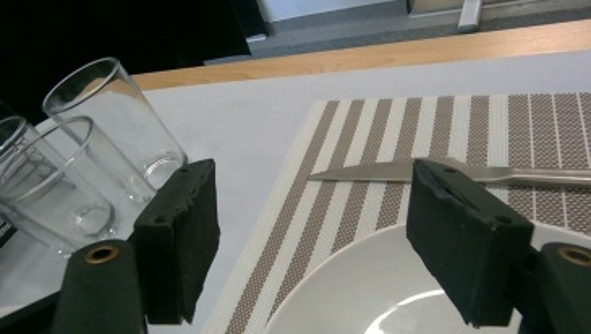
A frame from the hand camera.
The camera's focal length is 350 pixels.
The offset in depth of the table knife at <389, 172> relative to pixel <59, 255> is -6.2 cm.
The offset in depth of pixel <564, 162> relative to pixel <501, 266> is 13.1 cm.
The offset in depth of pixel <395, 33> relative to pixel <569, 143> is 134.4 cm.
